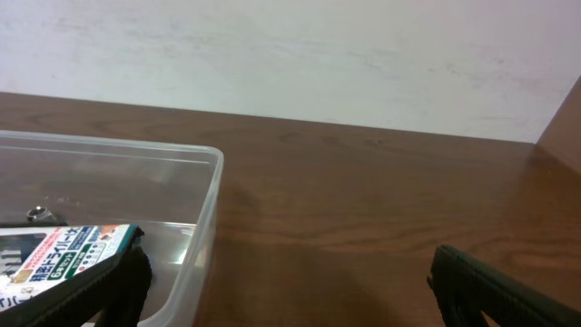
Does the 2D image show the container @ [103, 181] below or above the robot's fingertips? above
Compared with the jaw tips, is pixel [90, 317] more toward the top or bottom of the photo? bottom
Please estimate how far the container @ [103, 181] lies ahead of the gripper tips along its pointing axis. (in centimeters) about 20 cm
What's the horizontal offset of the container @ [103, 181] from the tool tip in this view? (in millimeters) 194 mm left
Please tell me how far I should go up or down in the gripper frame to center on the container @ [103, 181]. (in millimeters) 74 mm down
